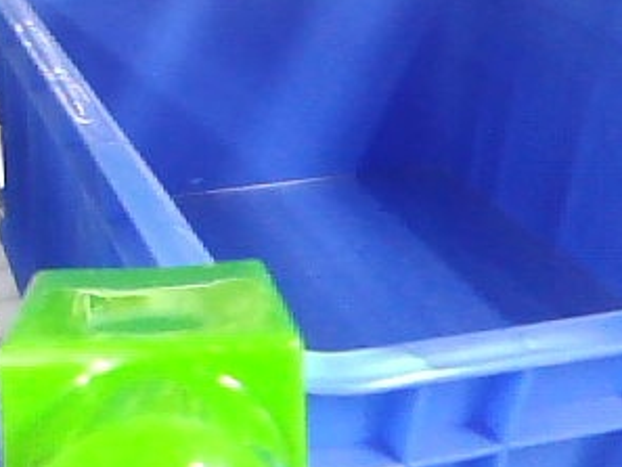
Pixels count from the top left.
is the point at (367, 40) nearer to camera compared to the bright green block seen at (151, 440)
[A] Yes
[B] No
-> [B]
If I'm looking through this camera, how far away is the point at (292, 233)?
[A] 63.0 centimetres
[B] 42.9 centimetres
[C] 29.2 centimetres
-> [A]
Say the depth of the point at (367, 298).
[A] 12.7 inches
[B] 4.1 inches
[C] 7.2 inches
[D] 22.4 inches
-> [D]
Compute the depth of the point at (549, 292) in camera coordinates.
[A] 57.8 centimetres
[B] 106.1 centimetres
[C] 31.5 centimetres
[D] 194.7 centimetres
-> [A]
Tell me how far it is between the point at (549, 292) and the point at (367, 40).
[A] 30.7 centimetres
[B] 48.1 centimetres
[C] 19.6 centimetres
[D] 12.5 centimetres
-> [C]
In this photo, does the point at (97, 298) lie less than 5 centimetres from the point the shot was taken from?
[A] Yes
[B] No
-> [B]
